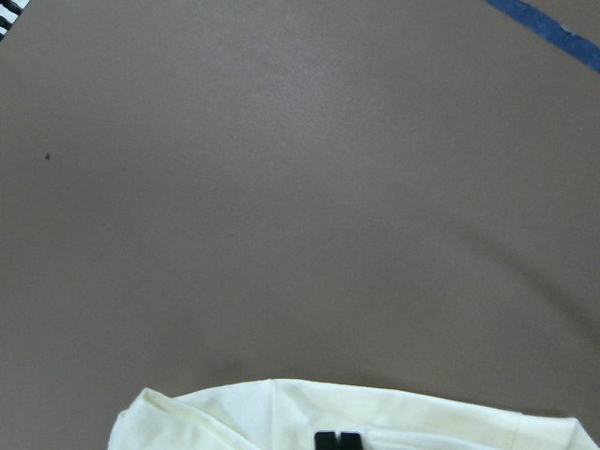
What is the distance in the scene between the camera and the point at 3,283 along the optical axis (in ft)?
0.853

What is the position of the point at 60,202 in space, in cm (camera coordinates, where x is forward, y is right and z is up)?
(25.7, -14.3, 1.2)

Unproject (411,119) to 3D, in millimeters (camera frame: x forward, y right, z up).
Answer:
(218, 55, 52)

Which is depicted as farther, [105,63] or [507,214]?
[105,63]

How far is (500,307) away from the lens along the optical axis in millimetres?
201

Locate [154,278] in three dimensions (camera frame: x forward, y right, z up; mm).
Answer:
(239, -81, -31)

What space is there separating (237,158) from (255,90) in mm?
39

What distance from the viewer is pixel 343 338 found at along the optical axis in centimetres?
21.4

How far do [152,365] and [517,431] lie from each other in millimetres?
182

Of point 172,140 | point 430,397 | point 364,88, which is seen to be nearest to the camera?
point 430,397

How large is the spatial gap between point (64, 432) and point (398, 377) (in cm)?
18.8

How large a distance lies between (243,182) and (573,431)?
0.193 meters

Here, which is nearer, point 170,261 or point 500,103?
point 500,103

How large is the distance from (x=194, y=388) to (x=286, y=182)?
0.389ft

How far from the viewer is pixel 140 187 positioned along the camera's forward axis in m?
0.246

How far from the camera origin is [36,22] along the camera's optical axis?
27.2 centimetres

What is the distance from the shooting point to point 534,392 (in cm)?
19.5

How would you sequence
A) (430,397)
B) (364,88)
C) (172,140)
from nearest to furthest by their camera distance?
1. (430,397)
2. (364,88)
3. (172,140)

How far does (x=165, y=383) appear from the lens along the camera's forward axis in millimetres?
231

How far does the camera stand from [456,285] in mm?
206

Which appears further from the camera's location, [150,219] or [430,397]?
[150,219]

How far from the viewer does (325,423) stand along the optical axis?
0.675ft

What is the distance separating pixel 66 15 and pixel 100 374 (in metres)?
0.218
